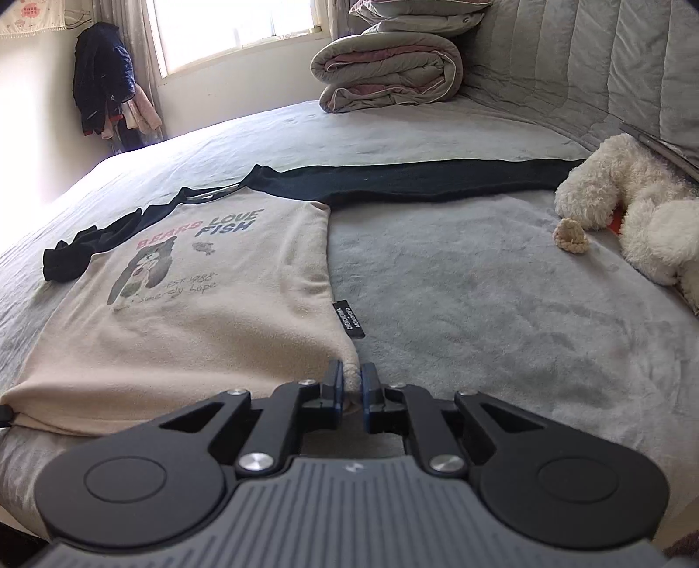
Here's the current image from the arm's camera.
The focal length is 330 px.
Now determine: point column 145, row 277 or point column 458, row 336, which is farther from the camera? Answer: Point column 145, row 277
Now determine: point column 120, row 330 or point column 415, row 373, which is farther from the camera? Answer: Point column 120, row 330
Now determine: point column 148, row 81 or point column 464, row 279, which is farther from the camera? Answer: Point column 148, row 81
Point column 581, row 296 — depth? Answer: 8.3 in
